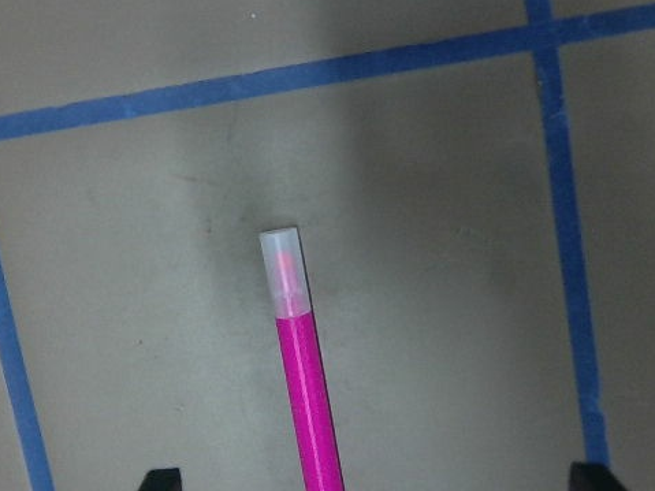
- What is the distance between the camera and point [294, 11]? (Unit: cm) Answer in a sentence.
- I'd estimate 25.1 centimeters.
- In this picture, how far from the camera is point [510, 4]? (Unit: cm) Tell me briefly.
- Estimated at 25.0 centimeters.
- From where this photo was taken, how far away is point [625, 266]? (Unit: cm) Answer in a sentence.
- It's 26.4 centimeters away.
- From where this photo was taken, how far away is point [490, 324]? (Unit: cm) Answer in a sentence.
- That's 26.7 centimeters.
- For this image, determine the depth of point [546, 380]. (Unit: cm) Tell me briefly.
- Close to 27.0 centimeters.
- What depth does the camera see point [386, 56] at? (Unit: cm) Tell me briefly.
- About 25.2 centimeters from the camera.
- From this vantage point, how far off is point [632, 15]? (Unit: cm) Tell me briefly.
- Depth: 25.0 centimeters.
